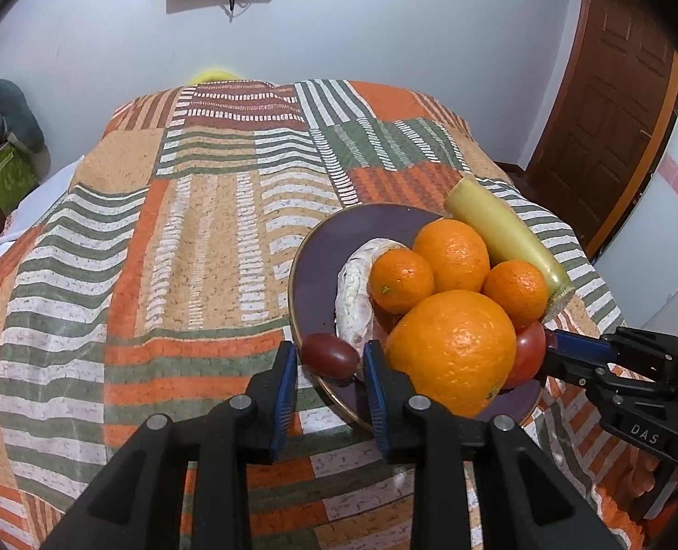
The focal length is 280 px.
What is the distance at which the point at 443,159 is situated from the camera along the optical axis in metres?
0.335

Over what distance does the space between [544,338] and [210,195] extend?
0.958ft

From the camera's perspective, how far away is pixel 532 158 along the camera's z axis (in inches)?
64.16

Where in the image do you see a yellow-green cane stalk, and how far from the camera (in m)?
(505, 234), 0.155 m

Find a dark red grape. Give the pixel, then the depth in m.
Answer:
(329, 361), 0.123 m

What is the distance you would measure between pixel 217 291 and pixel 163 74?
3.897ft

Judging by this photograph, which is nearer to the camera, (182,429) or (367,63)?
(182,429)

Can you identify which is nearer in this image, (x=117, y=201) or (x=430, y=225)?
(x=430, y=225)

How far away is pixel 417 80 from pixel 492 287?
1442 mm

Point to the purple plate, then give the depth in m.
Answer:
(326,253), 0.180 m

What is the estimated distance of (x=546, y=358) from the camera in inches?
5.58

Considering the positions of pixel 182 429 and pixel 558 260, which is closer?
pixel 182 429

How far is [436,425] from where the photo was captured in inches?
2.55

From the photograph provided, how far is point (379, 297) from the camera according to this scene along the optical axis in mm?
140

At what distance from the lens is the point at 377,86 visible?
44.5 cm

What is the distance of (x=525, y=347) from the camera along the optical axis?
5.11 inches

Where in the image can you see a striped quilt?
(147, 257)

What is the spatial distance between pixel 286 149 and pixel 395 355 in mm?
276

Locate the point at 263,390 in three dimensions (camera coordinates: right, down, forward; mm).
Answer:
(-24, 37, 83)

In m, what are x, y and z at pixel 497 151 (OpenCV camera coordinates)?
(1.140, -0.885, 1.650)

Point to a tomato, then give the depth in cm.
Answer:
(525, 358), 12.9 cm

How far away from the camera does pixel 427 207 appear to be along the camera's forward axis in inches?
10.68
